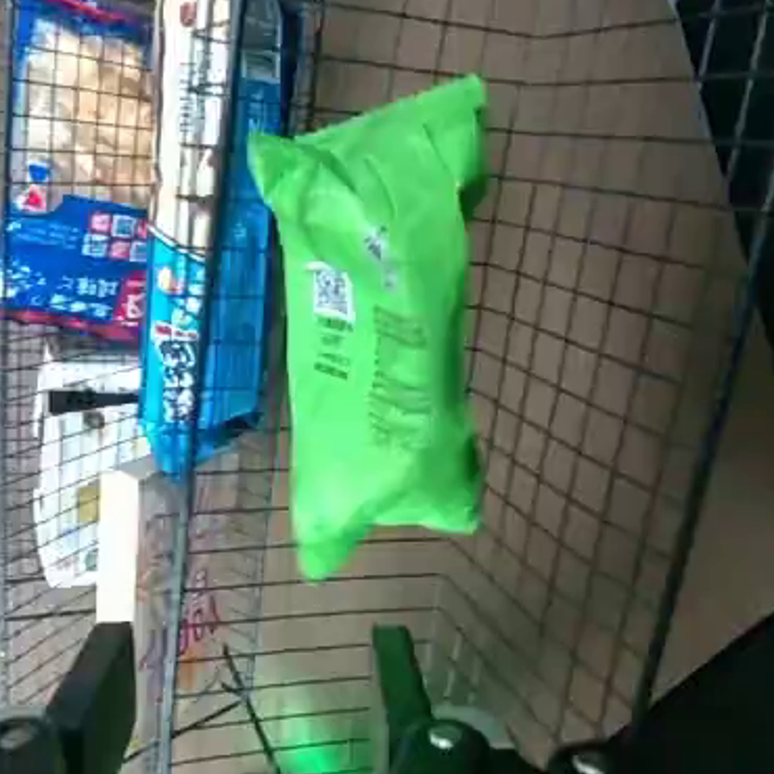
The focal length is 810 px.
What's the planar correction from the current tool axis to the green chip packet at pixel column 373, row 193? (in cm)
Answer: 2.5 to the right; 9.1 up
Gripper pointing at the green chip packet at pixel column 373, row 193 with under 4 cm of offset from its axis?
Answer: no
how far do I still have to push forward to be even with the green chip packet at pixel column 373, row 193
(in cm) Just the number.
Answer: 3.6
